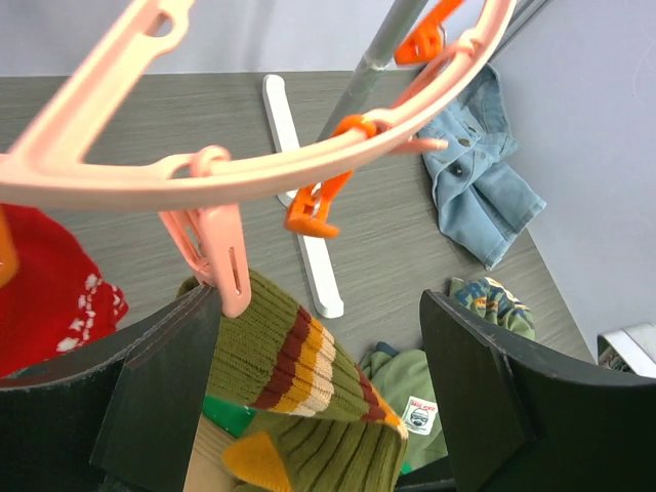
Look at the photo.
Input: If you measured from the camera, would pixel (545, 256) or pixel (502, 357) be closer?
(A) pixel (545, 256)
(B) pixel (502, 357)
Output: B
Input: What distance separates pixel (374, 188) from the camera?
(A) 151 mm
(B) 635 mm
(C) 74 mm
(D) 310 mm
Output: B
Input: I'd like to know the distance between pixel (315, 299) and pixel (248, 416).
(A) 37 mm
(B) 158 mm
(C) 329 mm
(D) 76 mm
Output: B
